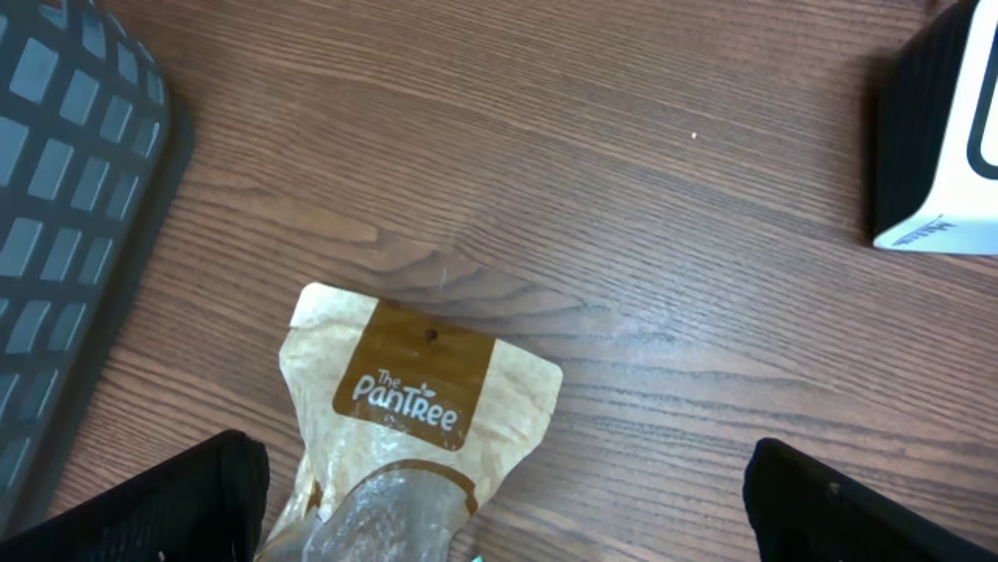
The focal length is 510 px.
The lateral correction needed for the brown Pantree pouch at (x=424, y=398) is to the left.
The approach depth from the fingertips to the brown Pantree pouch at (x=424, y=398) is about 130 millimeters.
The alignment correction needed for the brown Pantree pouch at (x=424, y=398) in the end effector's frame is 37 millimeters to the left and 91 millimeters down.
